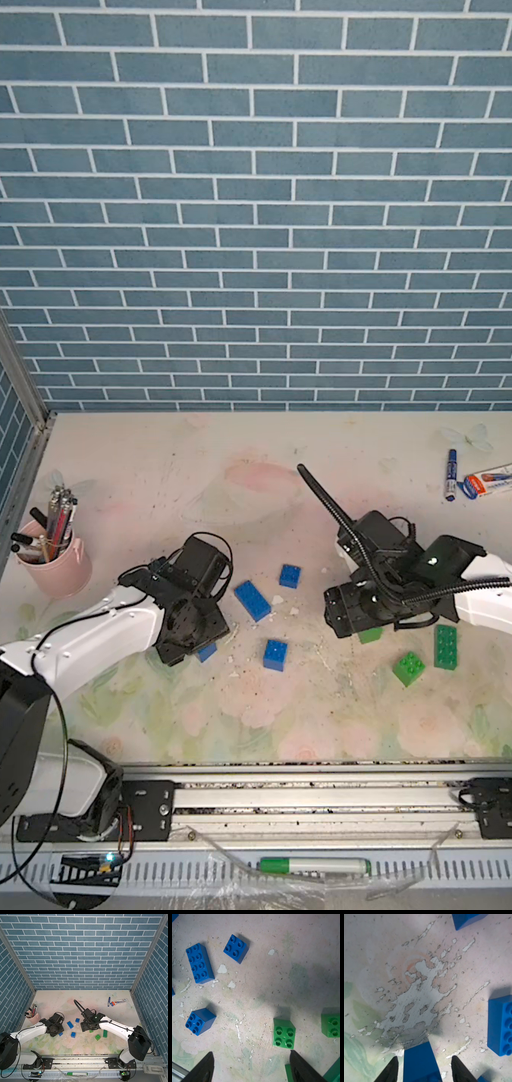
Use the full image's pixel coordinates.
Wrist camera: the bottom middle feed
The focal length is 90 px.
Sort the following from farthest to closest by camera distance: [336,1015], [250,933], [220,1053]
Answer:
[220,1053], [250,933], [336,1015]

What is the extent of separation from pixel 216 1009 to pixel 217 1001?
0.70 inches

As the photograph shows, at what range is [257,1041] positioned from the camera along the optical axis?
191 millimetres

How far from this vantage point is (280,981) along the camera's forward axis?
17.9cm

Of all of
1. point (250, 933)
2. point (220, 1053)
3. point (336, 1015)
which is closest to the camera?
point (336, 1015)

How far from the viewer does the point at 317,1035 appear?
177mm

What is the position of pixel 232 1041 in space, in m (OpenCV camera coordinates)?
(-0.051, 0.088, 0.198)

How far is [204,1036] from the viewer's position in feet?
0.676

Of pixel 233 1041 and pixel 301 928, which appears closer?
pixel 301 928

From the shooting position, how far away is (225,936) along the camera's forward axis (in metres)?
0.187

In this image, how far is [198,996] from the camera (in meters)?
0.202

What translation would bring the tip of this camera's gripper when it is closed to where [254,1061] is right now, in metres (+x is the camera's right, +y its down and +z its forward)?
(0.003, 0.072, 0.101)

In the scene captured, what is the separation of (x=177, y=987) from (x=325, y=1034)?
31.1 cm

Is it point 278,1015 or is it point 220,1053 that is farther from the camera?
point 220,1053

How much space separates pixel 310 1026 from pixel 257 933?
187 millimetres

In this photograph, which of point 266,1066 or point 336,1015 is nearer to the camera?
point 336,1015

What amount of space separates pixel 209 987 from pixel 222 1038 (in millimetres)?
107

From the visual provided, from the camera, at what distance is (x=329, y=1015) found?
16.0 centimetres

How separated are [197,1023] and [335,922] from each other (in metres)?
0.279

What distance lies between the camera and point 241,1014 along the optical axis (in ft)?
0.629

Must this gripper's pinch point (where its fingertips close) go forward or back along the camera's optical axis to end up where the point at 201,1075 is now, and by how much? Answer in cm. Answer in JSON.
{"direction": "back", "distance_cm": 2.6}

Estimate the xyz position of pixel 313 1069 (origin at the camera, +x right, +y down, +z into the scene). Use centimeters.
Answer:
(4.2, 4.9, 7.0)

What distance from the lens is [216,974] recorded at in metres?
0.193

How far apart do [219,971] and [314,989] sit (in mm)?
181

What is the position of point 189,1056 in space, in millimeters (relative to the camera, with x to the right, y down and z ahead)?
(-162, 134, 215)

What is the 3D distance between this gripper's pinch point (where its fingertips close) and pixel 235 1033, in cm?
11.0

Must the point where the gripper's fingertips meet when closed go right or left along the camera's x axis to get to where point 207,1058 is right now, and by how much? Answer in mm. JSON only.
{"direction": "left", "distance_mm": 36}
